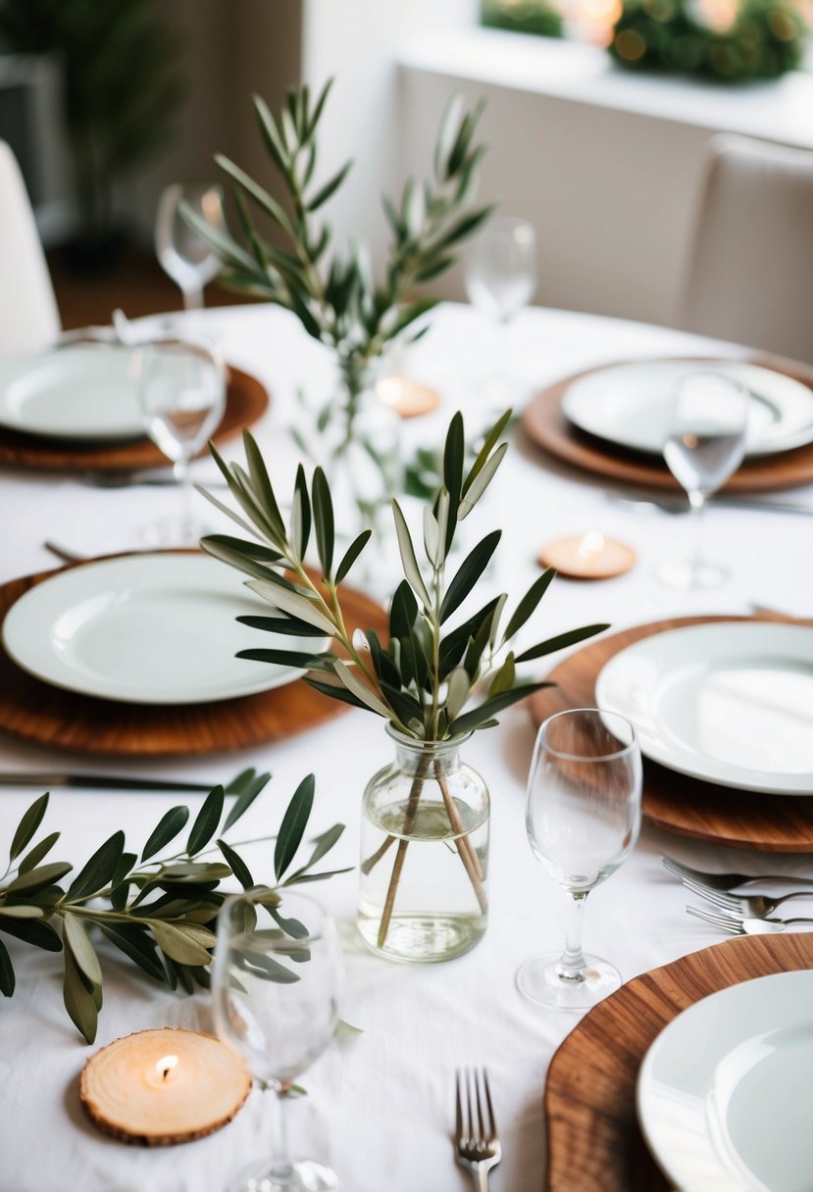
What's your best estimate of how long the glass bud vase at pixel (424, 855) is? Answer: about 5 inches
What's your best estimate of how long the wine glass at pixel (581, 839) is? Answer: about 6 inches
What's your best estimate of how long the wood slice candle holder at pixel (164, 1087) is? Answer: about 3 inches
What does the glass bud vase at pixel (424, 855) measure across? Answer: about 3 inches
